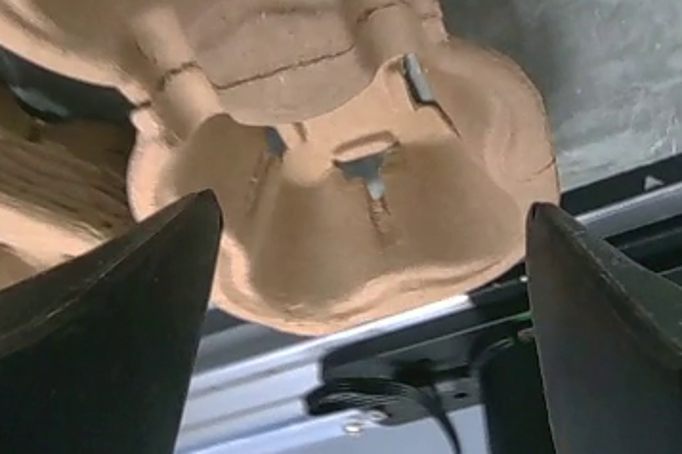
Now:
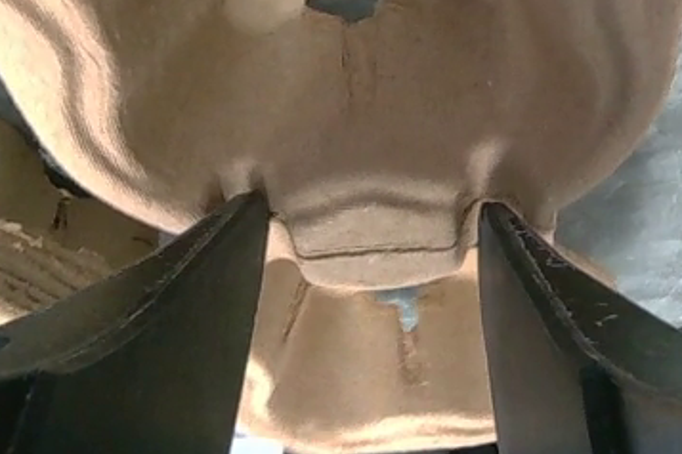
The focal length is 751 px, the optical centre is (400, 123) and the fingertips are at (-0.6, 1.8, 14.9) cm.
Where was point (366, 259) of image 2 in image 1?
[277, 79]
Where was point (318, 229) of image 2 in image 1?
[222, 52]
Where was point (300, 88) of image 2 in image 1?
out of view
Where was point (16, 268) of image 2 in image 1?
out of view
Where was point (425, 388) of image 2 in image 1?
[400, 246]
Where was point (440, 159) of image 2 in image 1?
out of view
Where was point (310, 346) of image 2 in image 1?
[290, 234]
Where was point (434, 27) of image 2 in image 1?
out of view
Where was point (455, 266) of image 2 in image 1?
[364, 76]
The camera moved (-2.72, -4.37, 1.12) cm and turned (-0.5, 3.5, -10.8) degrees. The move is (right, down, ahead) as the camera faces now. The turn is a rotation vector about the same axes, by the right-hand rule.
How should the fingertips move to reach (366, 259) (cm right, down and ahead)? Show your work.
Same point in image 1: (277, 79)
Lens distortion: small
Corrected for the turn = (277, 79) rotated by (0.5, -3.5, 10.8) degrees = (241, 45)
Parallax in y = 45 - 259 = -214 px
Pixels from centre = 45 - 123 = -78 px
Depth = (focal length * move down - pixels from centre * move ahead) / parallax = (751 * (-4.37) - (-78) * 1.12) / (-214) = (-3281.87 - (-87.36)) / (-214) = -3194.51 / (-214) = 14.9 cm
Right of the camera = (x - centre x) * depth / focal length = (366 - 400) * 14.9 / 751 = -0.7 cm
Down from the camera = (y - centre y) * depth / focal length = (259 - 123) * 14.9 / 751 = 2.7 cm
From the fingertips = (right, down, depth) - fingertips = (-0.7, 2.7, 14.9) - (-0.6, 1.8, 14.9) = (-0.1, 0.9, 0.0) cm
Would the fingertips close on that exact spot? yes
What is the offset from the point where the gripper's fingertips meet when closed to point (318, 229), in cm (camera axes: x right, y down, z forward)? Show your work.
Same point in image 1: (222, 52)
Lens distortion: small
Corrected for the turn = (222, 52) rotated by (0.5, -3.5, 10.8) degrees = (190, 7)
Parallax in y = 7 - 229 = -222 px
Pixels from centre = 7 - 123 = -116 px
Depth = (focal length * move down - pixels from centre * move ahead) / parallax = (751 * (-4.37) - (-116) * 1.12) / (-222) = (-3281.87 - (-129.92)) / (-222) = -3151.95 / (-222) = 14.2 cm
Right of the camera = (x - centre x) * depth / focal length = (318 - 400) * 14.2 / 751 = -1.6 cm
Down from the camera = (y - centre y) * depth / focal length = (229 - 123) * 14.2 / 751 = 2.0 cm
From the fingertips = (right, down, depth) - fingertips = (-1.6, 2.0, 14.2) - (-0.6, 1.8, 14.9) = (-1.0, 0.2, -0.7) cm
Would the fingertips close on that exact spot? yes
